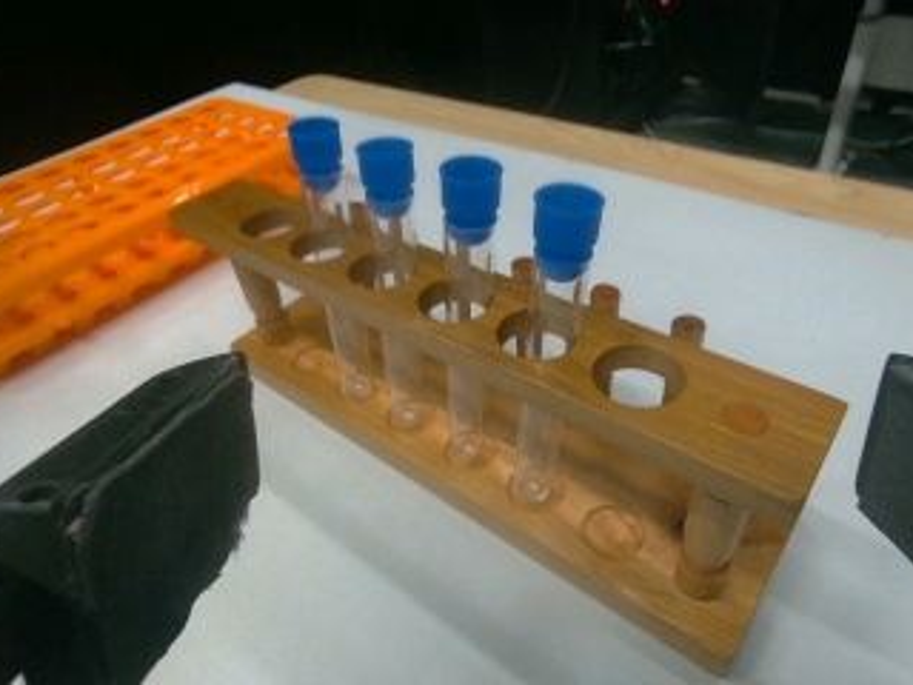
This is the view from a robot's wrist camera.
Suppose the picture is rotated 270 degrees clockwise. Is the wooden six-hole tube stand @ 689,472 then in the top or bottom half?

top

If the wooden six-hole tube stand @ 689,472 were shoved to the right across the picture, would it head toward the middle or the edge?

the edge

